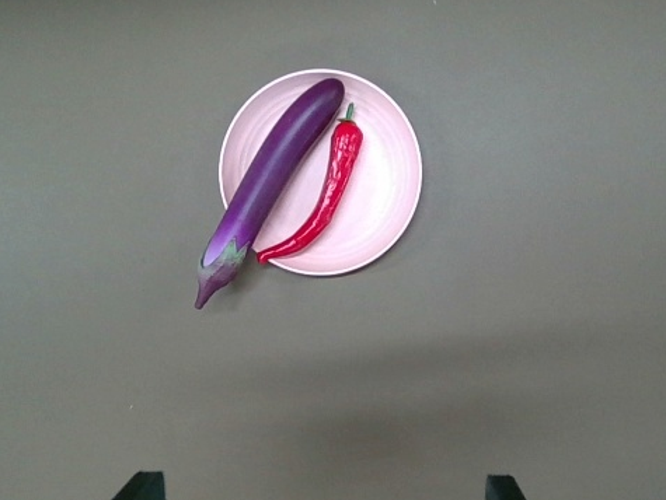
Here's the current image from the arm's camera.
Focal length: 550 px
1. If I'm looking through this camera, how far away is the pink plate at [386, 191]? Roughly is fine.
Approximately 54 cm.
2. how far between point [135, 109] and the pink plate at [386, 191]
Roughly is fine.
Close to 27 cm.
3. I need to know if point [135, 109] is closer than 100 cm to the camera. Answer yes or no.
Yes.
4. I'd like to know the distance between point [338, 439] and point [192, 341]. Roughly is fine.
~18 cm
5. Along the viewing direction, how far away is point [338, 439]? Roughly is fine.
Depth: 56 cm.
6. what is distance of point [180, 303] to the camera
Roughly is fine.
It's roughly 57 cm from the lens.
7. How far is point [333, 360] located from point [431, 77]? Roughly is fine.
~30 cm
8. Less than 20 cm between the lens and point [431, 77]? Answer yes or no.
No.
